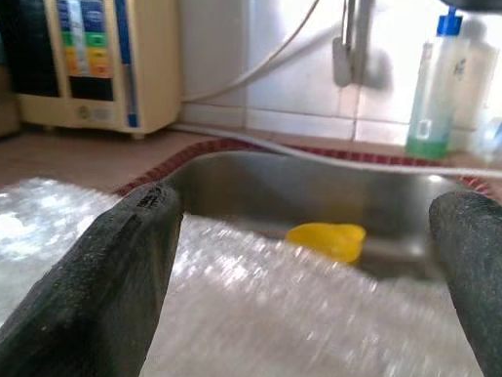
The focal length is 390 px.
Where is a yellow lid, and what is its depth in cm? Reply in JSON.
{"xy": [327, 241], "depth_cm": 54.8}
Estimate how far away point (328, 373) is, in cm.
18.6
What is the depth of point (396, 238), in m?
0.59
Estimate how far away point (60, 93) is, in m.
0.56
